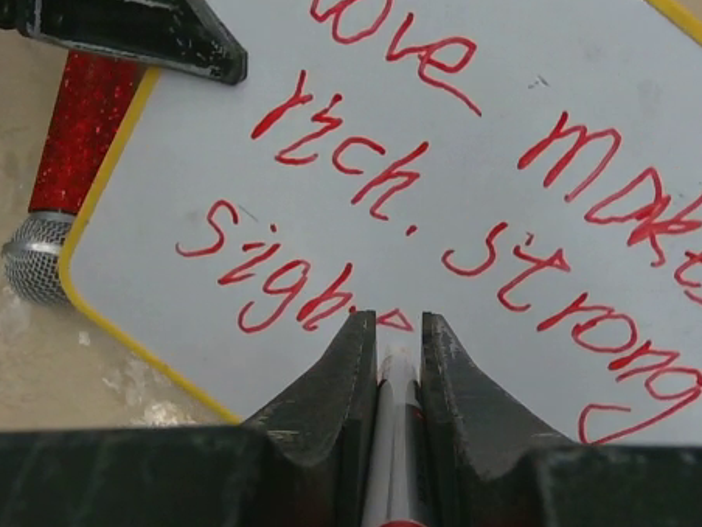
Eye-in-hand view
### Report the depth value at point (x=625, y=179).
Approx. 229 mm

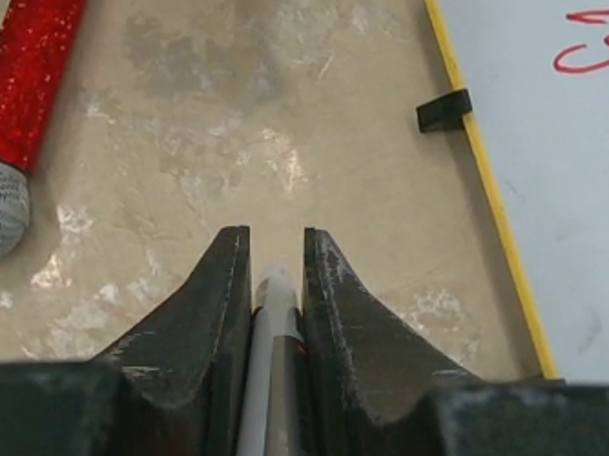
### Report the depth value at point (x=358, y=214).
Approx. 392 mm

